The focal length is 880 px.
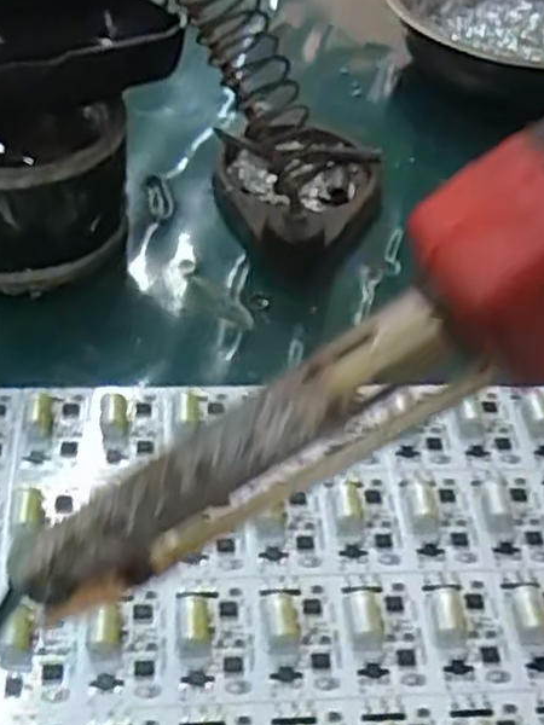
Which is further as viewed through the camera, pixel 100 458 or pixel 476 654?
pixel 100 458

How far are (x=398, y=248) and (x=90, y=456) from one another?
0.489 feet

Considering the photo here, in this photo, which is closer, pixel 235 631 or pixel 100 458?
pixel 235 631

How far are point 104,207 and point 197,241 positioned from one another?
0.047 m

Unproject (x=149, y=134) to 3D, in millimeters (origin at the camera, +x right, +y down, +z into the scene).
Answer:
(-54, -99, 386)

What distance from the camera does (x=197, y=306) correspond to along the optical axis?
31.2cm

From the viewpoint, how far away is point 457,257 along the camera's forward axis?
126mm

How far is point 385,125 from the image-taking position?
404mm

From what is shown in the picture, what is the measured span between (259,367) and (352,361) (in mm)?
156

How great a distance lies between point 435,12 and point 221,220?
0.195 meters

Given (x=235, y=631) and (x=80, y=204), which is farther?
(x=80, y=204)

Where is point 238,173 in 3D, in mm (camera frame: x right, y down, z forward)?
(-14, -76, 360)

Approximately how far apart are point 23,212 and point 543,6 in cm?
29.9

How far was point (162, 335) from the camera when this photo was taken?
0.310 meters

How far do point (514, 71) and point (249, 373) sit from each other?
0.185m

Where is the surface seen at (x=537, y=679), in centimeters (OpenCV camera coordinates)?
(6.9, 8.2, 22.4)

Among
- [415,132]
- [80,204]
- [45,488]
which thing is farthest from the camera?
[415,132]

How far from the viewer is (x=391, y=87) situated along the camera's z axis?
421mm

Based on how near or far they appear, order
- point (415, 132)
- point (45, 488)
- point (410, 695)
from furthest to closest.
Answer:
point (415, 132)
point (45, 488)
point (410, 695)

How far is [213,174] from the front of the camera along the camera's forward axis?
361mm

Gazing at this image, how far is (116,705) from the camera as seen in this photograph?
20.9 centimetres

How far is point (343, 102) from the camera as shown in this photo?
1.381 ft

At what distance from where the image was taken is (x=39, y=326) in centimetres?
30.8
